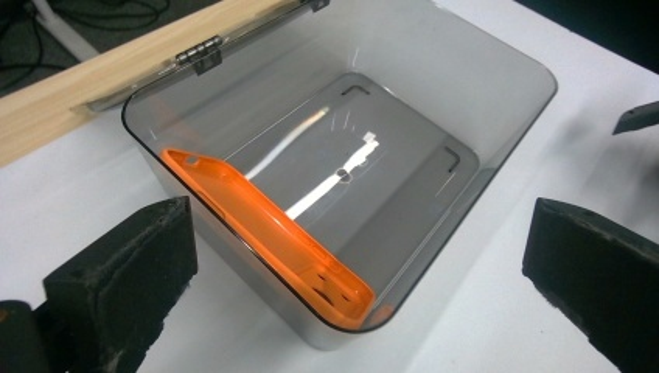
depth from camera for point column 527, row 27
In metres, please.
0.435 m
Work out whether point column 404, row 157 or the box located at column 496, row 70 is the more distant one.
point column 404, row 157
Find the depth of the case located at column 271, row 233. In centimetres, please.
24.3 cm
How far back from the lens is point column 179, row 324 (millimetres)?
214 mm
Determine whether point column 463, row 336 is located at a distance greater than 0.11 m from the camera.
yes
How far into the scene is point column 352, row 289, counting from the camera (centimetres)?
23.2 cm
